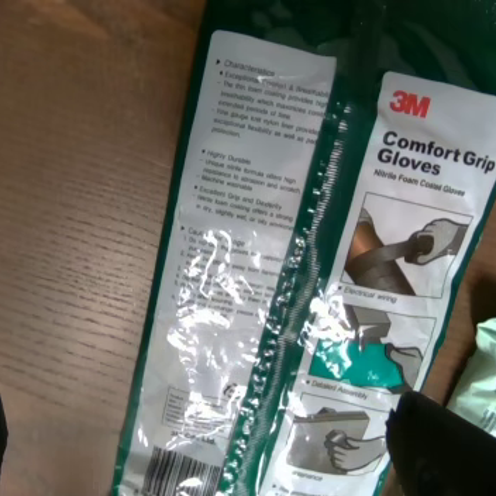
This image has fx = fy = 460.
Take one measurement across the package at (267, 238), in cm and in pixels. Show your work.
True size: about 12.9 cm
Endpoints: (165, 218), (459, 276)
Size in pixels = sqrt((459 - 165)^2 + (276 - 218)^2) = 300 px
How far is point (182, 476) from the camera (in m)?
0.228
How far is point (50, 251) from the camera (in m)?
0.215
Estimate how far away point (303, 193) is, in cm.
18.6
